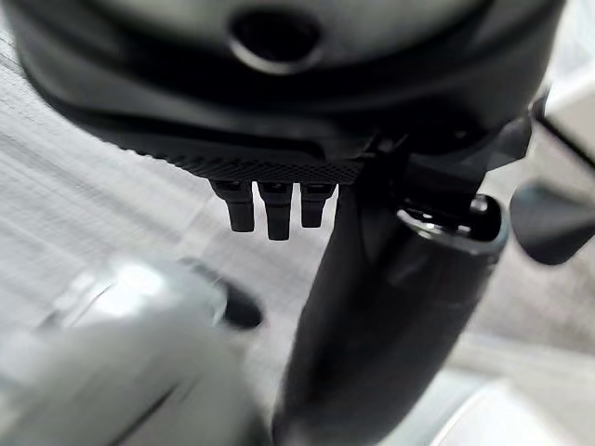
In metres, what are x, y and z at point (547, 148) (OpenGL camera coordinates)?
(0.610, 0.221, -0.729)

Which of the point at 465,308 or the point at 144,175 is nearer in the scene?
the point at 465,308

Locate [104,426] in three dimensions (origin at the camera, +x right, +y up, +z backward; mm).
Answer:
(-126, -118, -171)

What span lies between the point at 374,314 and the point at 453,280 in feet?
0.068

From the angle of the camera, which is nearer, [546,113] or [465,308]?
[465,308]

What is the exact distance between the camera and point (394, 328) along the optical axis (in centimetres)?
7.3

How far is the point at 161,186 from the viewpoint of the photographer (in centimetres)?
52.8

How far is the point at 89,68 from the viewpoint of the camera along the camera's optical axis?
48 millimetres

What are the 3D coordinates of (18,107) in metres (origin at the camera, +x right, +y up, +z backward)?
(-0.515, 0.222, -0.486)

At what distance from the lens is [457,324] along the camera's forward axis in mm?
73

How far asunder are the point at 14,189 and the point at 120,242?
0.633 ft

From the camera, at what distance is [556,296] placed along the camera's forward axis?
70.3 centimetres

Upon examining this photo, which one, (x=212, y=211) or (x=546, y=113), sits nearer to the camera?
(x=212, y=211)

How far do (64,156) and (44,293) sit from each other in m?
0.239

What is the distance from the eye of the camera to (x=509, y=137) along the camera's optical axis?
6.1 centimetres

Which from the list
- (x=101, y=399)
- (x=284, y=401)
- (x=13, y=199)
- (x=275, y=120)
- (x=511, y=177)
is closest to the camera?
(x=275, y=120)

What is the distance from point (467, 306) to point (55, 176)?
0.656m

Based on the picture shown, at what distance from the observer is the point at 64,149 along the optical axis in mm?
499

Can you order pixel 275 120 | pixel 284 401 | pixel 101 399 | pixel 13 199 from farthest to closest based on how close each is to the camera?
1. pixel 13 199
2. pixel 101 399
3. pixel 284 401
4. pixel 275 120

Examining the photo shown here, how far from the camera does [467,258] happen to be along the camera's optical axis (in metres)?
0.062

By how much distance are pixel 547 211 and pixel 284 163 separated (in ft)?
2.832

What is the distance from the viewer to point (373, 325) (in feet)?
0.244

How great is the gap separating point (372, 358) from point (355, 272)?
2.6 centimetres
